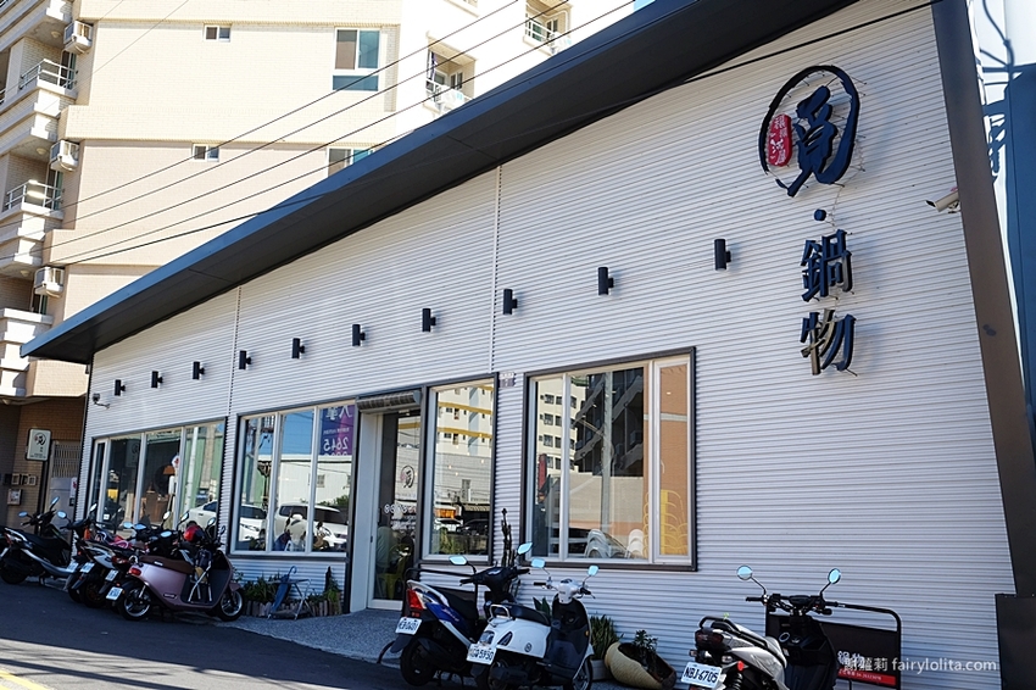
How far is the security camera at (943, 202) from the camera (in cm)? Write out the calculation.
Edges: (926, 200), (959, 200)
Physical size ≈ 25.9 cm
Size in pixels = 959 - 926 = 33 px
Focal length ≈ 1010 px
Distance = focal length × physical size / size in pixels = 1010 × 25.9 / 33 = 792.7 cm
